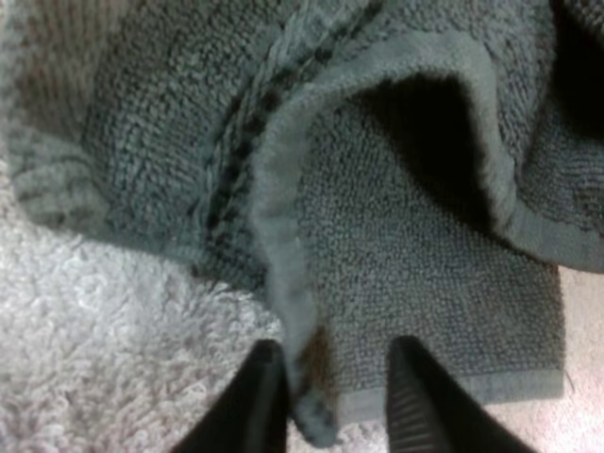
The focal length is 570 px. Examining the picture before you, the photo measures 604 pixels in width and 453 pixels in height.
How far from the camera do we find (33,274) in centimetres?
9.7

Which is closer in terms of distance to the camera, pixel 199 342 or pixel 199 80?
pixel 199 80

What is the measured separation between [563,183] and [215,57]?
9.1 centimetres

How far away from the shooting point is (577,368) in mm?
231

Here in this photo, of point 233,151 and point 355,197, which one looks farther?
point 355,197

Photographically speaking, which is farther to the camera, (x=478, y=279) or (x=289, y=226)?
(x=478, y=279)

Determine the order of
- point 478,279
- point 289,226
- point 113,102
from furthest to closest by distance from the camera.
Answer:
point 478,279 > point 289,226 > point 113,102

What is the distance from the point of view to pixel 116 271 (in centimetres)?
10.6

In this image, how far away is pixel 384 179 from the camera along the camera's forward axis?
0.400ft

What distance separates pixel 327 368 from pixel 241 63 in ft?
0.194

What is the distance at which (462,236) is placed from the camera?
0.131 metres

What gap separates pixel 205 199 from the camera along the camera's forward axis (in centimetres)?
9.4

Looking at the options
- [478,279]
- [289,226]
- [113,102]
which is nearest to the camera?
[113,102]

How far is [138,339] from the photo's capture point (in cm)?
10.8

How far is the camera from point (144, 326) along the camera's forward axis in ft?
0.359

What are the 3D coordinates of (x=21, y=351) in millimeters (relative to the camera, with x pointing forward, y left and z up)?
(95, 48, -19)

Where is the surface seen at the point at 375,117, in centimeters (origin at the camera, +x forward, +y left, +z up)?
(11.8, -1.3, 2.4)

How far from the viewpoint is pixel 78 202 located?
82 millimetres

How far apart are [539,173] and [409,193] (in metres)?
0.035

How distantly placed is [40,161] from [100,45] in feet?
0.062

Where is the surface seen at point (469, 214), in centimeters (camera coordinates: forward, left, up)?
(13.1, -3.5, 0.5)

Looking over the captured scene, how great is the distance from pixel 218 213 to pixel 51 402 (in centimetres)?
4.2

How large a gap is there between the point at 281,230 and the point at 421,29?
43mm
